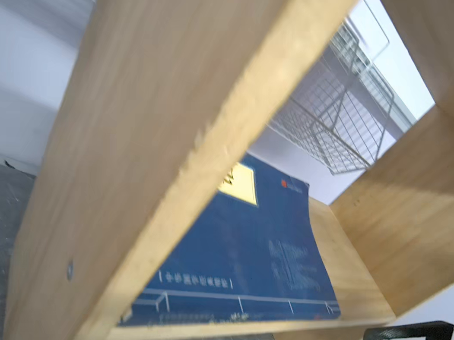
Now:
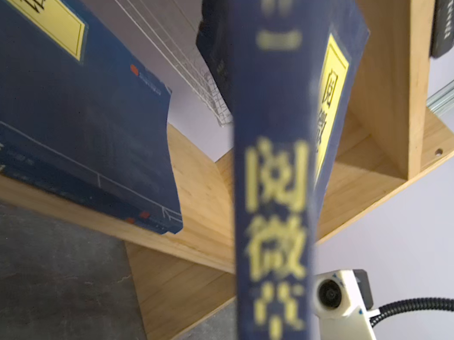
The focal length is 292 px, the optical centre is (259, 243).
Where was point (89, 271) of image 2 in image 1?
hidden
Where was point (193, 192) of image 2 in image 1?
[326, 254]
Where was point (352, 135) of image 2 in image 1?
out of view
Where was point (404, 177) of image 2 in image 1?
out of view
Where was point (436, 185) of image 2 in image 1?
out of view
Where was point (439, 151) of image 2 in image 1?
out of view
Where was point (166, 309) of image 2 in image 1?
out of view
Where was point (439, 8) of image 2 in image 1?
out of view
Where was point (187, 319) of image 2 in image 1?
out of view
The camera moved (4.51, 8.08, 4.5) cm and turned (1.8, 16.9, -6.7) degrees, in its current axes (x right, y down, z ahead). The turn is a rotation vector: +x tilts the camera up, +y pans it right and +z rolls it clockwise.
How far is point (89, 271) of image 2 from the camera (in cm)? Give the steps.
Match in image 1: hidden, so can't triangulate
Depth ≈ 42.2 cm
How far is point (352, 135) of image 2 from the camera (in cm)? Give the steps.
Match in image 1: out of view, so can't triangulate
Depth ≈ 37.0 cm
